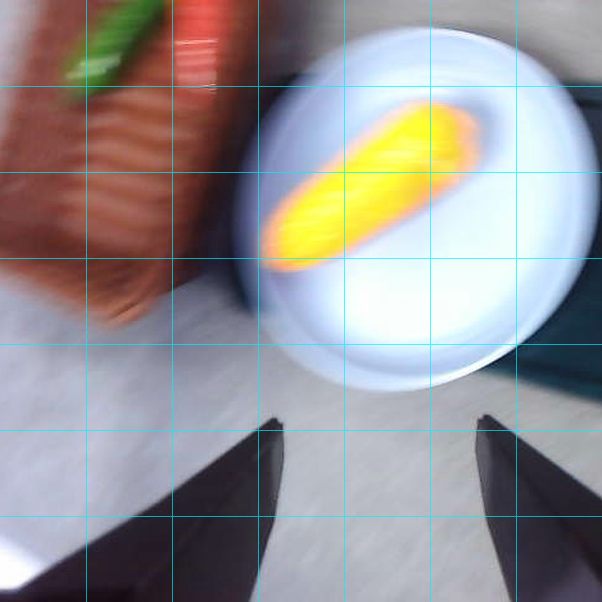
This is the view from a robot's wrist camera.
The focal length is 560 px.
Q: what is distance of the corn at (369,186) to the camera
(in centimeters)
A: 30.2 cm
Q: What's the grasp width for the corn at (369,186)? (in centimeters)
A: 4.7 cm
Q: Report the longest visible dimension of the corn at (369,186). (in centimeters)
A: 15.0 cm
